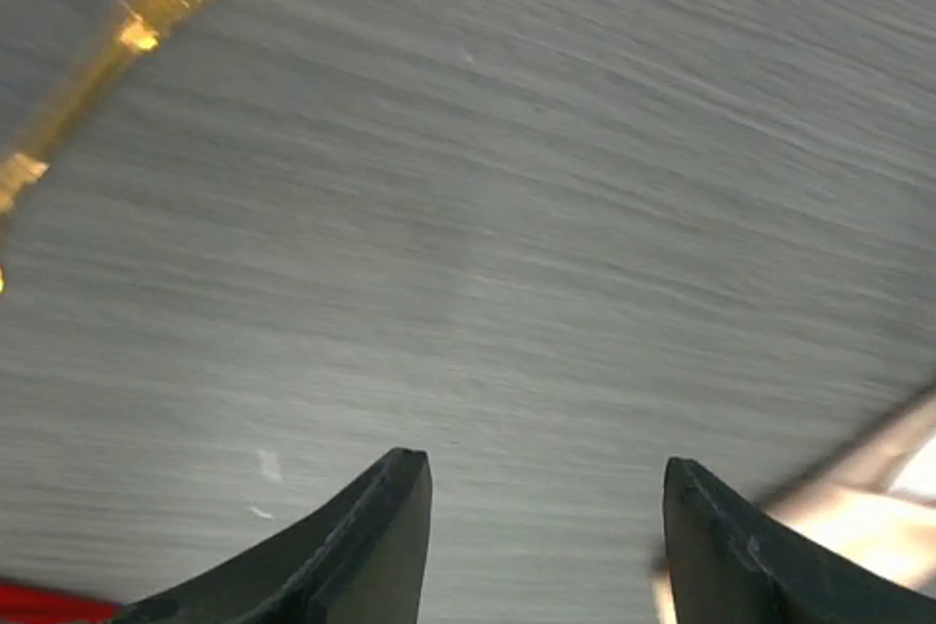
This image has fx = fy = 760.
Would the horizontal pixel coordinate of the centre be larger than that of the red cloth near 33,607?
yes
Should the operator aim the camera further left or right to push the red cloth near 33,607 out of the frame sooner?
right
